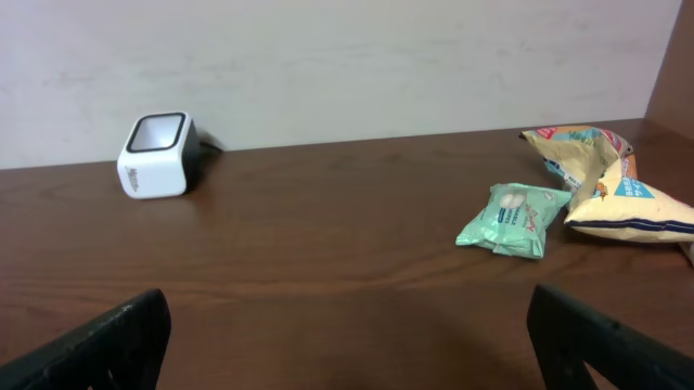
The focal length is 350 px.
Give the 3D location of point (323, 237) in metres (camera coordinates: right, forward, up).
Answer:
(-0.023, 0.396, -0.050)

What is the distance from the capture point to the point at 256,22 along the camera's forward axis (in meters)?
0.514

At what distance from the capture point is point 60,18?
499 mm

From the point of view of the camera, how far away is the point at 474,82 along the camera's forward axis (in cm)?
58.1

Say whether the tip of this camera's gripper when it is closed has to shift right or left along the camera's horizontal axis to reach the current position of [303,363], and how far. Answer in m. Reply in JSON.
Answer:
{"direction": "left", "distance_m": 0.031}

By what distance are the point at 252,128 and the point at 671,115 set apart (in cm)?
69.6

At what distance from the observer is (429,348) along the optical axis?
269mm

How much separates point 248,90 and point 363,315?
41.5 centimetres

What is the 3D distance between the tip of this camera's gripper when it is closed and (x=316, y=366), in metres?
0.195

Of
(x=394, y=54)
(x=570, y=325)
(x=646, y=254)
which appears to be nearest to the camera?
(x=570, y=325)

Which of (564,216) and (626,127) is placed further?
(626,127)

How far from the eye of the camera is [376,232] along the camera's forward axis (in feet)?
1.307

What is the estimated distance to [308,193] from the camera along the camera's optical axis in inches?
19.05

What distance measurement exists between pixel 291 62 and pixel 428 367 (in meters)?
0.465

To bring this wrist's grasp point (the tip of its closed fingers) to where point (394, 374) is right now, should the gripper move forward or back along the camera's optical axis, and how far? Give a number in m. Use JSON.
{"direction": "forward", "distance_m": 0.159}

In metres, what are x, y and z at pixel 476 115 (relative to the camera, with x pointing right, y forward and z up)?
(0.231, 0.610, 0.136)

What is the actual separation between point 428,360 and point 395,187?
0.834 feet

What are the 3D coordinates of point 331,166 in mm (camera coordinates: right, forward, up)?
(-19, 548, 42)

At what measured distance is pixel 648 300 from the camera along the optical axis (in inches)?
11.37

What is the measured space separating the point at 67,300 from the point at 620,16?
82.1 cm

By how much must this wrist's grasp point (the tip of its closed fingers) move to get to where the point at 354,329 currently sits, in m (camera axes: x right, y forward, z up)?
(0.009, 0.194, -0.077)

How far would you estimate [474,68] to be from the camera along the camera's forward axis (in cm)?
56.9

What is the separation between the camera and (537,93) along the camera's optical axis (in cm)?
59.7

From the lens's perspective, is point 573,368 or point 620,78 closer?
point 573,368

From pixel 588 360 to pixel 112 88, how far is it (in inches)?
26.15

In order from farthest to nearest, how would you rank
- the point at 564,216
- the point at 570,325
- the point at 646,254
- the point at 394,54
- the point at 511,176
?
1. the point at 394,54
2. the point at 511,176
3. the point at 564,216
4. the point at 646,254
5. the point at 570,325

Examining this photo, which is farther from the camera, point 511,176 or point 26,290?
point 511,176
